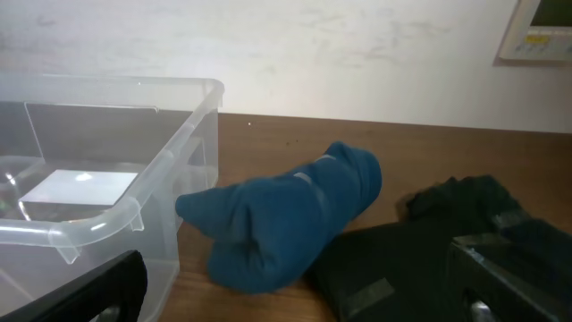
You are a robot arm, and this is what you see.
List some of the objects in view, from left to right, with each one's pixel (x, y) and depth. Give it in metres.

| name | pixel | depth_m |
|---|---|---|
| white paper card | [62, 186] | 0.397 |
| clear plastic bin | [93, 171] | 0.427 |
| blue cloth | [266, 233] | 0.203 |
| black cloth | [393, 272] | 0.232 |
| white wall-mounted device | [538, 29] | 0.503 |

